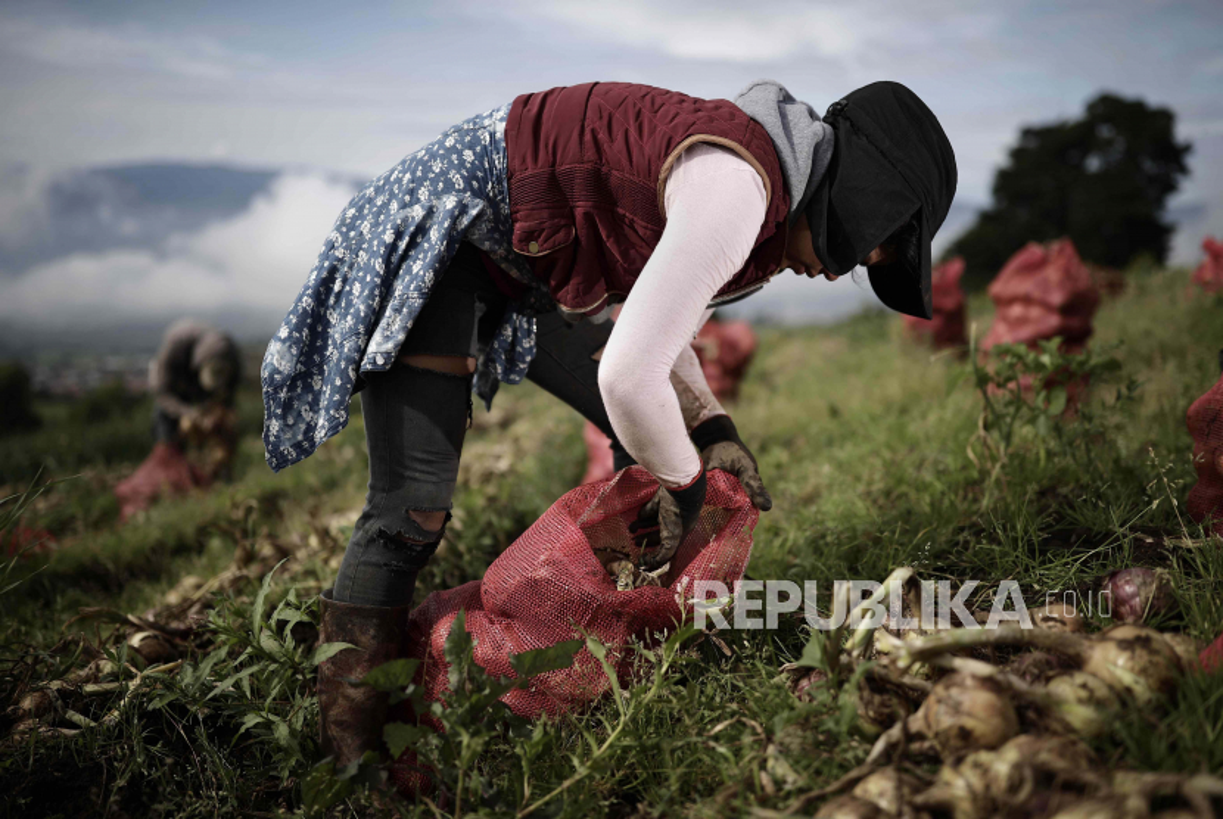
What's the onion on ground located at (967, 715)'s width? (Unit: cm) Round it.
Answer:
About 8 cm.
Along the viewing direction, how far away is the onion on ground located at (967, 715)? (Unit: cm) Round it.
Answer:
About 94 cm.
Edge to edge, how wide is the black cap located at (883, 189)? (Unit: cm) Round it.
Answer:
About 18 cm.
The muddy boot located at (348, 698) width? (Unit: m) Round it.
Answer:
About 0.10 m.
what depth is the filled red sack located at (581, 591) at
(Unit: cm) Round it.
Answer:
About 128 cm.
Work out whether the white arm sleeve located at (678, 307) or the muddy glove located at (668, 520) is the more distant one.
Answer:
The muddy glove.
